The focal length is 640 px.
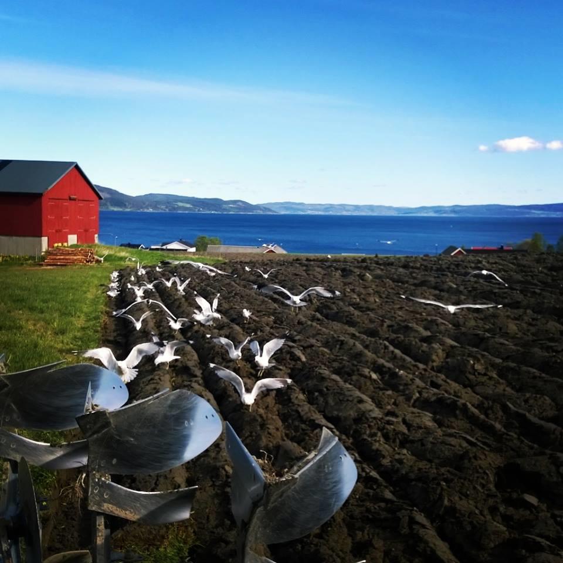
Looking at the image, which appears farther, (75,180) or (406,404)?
(75,180)

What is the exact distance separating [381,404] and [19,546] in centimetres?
459

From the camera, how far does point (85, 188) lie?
29.1 m

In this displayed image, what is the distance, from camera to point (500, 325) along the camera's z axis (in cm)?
990

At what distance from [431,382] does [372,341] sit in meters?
1.72

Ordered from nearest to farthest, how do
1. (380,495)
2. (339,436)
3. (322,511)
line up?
(322,511), (380,495), (339,436)

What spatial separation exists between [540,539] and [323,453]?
278cm

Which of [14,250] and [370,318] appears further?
[14,250]

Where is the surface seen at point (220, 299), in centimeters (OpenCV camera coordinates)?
(-131, 39, 1381)

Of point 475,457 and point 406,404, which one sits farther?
point 406,404

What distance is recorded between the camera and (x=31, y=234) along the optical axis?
83.5 feet

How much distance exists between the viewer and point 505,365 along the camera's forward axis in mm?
7680

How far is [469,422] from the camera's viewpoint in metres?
6.18

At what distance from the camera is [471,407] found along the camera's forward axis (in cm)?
635

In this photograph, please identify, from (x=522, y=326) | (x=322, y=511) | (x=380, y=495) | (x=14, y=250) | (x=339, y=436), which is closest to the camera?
(x=322, y=511)

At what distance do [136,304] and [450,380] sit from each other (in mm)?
8294

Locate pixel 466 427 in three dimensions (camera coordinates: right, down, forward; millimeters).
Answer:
(1754, 1382, 6070)

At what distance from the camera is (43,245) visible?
83.7 ft

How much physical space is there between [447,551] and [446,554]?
55 mm

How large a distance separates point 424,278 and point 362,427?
9395 mm

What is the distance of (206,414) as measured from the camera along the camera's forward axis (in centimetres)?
229

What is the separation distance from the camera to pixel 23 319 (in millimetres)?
11844

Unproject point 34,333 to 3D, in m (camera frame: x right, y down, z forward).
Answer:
(-4.07, 0.87, 10.58)
